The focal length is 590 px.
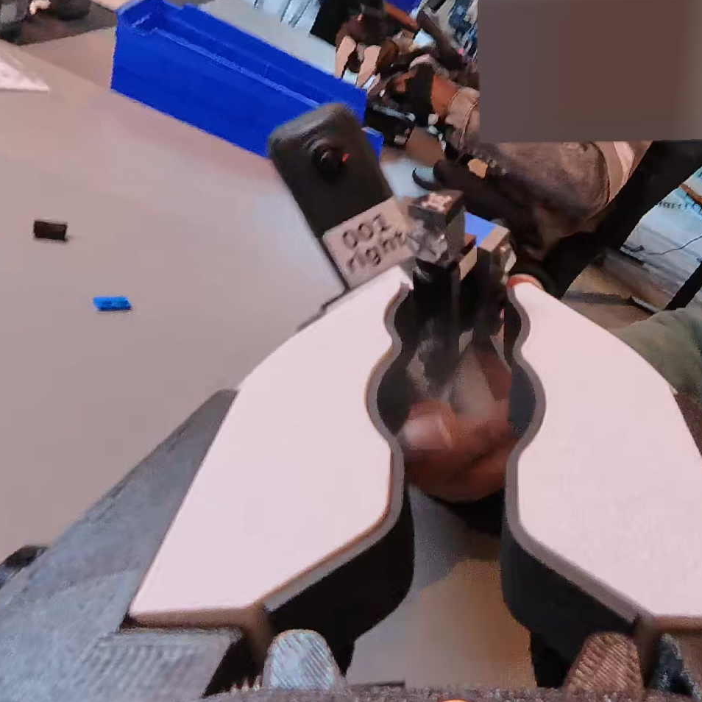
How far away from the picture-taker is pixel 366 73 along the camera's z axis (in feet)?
3.00

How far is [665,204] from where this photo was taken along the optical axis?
14.760 feet

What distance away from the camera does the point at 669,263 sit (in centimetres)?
387.8

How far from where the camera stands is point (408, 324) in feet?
0.39

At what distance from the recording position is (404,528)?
3.04 inches

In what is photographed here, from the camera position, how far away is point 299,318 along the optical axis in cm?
41.4

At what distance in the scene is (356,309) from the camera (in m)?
0.12

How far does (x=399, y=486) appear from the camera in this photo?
77mm

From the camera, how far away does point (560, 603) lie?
66 mm
